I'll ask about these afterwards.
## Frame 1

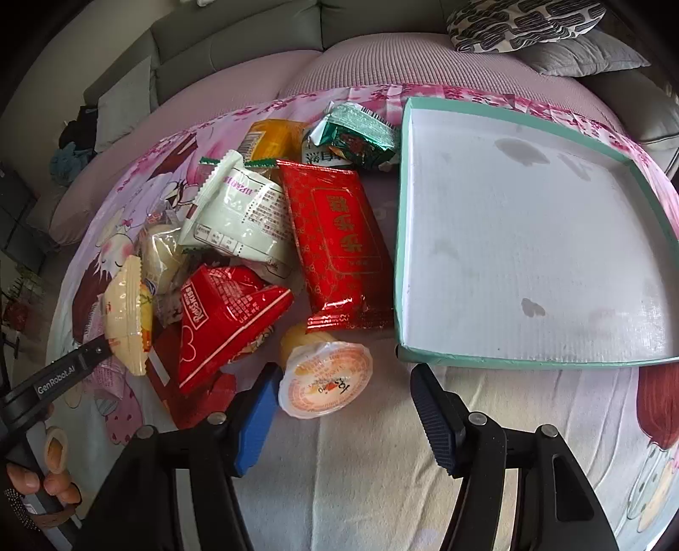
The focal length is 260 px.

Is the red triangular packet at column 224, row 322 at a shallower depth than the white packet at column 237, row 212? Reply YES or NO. YES
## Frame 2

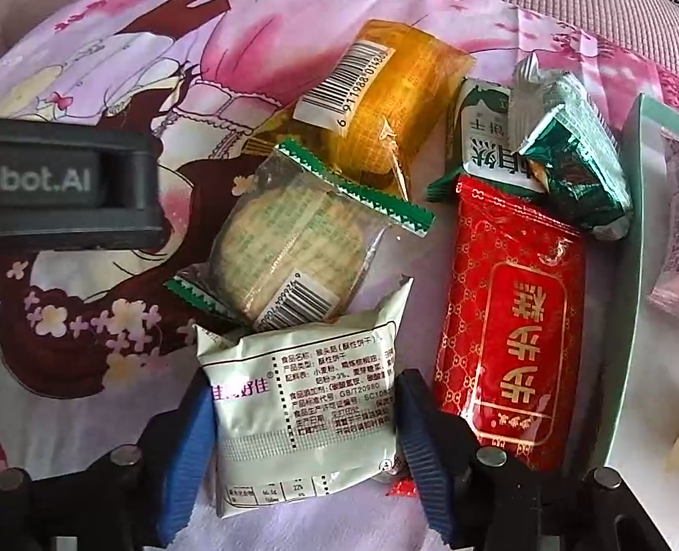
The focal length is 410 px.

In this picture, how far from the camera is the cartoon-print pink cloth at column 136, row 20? 10.0 in
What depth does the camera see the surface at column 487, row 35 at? 9.1 in
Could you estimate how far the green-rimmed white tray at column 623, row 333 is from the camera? 4.5 in
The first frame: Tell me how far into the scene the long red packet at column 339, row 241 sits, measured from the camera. 5.3 in
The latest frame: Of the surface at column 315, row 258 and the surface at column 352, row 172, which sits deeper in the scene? the surface at column 352, row 172
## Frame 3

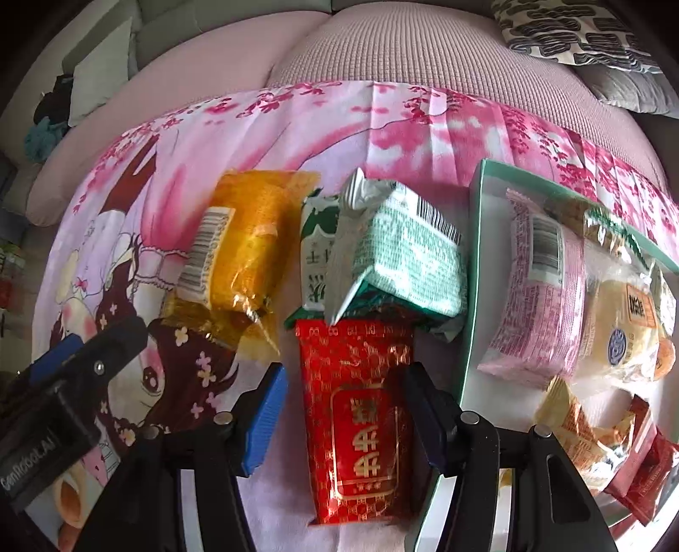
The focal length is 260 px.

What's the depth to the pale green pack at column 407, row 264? 3.8 in
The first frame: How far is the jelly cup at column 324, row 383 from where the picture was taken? 4.3 in
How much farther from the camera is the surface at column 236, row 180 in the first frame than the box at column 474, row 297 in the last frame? 1.1 in
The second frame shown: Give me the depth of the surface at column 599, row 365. 5.1 in
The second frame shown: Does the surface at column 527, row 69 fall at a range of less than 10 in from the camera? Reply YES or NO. YES
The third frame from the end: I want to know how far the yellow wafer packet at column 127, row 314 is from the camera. 4.2 in
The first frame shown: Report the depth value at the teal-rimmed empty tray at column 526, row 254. 5.3 in
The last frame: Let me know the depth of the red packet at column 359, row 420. 4.4 in
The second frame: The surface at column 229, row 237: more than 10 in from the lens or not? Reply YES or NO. NO
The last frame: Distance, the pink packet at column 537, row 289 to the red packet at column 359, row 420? 4.1 in
